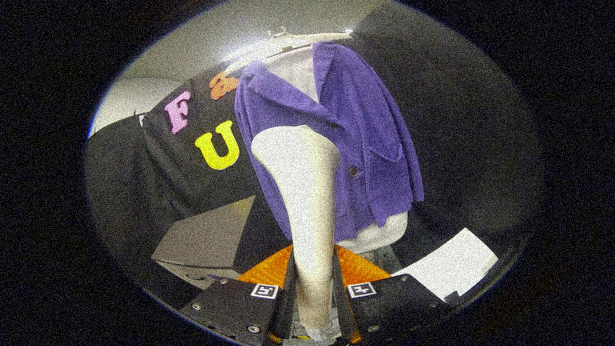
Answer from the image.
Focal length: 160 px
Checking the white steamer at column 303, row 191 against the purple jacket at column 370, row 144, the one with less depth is the white steamer.
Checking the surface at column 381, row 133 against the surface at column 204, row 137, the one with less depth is the surface at column 381, row 133.
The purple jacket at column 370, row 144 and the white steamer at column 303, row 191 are 267 millimetres apart.
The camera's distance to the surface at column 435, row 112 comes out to 503 millimetres.
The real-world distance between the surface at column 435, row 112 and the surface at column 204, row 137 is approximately 1338 millimetres.
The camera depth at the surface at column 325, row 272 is 100 millimetres.
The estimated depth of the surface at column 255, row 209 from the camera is 454 millimetres.
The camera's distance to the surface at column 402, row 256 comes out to 1084 millimetres.
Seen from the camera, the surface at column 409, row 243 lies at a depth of 1014 millimetres.
